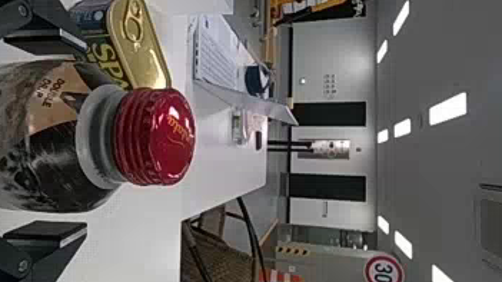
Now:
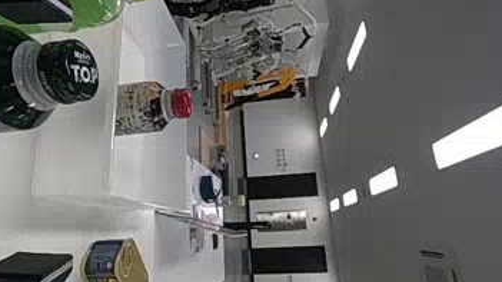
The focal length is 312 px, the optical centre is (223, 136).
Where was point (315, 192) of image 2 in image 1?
[362, 122]
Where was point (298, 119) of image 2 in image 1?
[353, 44]
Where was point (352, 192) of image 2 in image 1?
[406, 122]
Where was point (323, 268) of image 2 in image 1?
[361, 197]
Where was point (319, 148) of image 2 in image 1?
[374, 75]
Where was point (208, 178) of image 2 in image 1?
[255, 69]
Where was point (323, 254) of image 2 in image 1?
[364, 184]
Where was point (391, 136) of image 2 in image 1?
[468, 57]
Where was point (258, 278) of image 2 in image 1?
[294, 201]
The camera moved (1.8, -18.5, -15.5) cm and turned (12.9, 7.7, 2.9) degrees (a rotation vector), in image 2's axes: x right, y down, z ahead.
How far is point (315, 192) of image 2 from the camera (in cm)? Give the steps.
Match in image 1: (362, 122)
Lens distortion: small
Corrected for the turn = (362, 122) rotated by (-12.9, -7.7, -2.9) degrees = (317, 186)
Shift in y = 186 - 192 = -6 px, too small to triangulate
Depth by eye ≈ 809.2 cm
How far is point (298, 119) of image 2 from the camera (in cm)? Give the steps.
Match in image 1: (353, 44)
Lens distortion: small
Corrected for the turn = (353, 44) rotated by (-12.9, -7.7, -2.9) degrees = (299, 114)
Shift in y = 114 - 119 = -5 px, too small to triangulate
Depth by eye ≈ 859.7 cm
